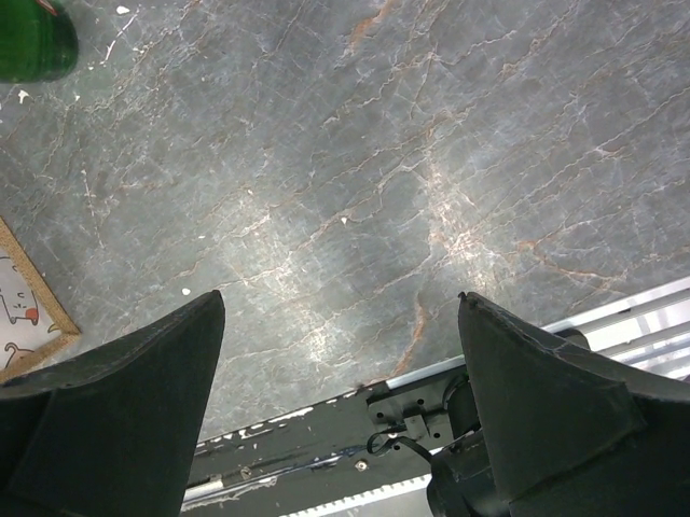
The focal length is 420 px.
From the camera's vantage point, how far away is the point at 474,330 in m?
0.131

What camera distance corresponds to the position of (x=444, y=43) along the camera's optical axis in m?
0.297

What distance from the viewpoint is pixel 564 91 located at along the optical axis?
11.78 inches

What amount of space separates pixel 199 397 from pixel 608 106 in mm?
329

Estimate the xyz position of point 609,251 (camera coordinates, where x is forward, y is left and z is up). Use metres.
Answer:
(0.332, -0.211, 0.007)

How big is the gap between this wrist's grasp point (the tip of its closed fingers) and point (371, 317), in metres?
0.223

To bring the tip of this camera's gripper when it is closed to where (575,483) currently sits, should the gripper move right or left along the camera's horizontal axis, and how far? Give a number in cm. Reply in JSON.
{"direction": "right", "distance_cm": 4.4}

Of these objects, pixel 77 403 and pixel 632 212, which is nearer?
pixel 77 403

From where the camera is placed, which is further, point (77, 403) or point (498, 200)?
point (498, 200)

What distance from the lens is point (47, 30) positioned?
0.287 meters

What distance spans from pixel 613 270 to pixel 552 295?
5.1cm

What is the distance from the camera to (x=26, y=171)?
0.354m

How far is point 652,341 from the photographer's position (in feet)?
1.152

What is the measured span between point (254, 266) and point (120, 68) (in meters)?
0.186

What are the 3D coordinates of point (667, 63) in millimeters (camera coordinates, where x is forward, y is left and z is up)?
(288, -223, 136)

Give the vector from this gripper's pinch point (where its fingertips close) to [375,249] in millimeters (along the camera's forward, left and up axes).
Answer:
(199, -27, 25)

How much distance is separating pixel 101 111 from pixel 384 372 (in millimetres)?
323

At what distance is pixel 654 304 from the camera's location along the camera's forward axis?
13.45 inches

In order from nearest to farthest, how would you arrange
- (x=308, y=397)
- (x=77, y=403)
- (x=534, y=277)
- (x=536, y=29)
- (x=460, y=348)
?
(x=77, y=403) → (x=536, y=29) → (x=534, y=277) → (x=460, y=348) → (x=308, y=397)

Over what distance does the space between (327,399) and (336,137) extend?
239mm

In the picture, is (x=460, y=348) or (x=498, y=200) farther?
(x=460, y=348)

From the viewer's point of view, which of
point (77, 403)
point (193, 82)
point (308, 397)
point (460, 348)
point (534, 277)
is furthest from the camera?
point (308, 397)

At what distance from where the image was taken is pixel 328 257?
354 mm

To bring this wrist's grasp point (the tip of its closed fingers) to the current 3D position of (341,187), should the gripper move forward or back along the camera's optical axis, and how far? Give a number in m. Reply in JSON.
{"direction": "forward", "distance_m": 0.186}

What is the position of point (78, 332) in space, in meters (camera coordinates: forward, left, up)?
(0.398, 0.254, -0.069)

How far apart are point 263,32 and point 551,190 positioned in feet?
0.806

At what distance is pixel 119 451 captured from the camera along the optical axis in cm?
8.0
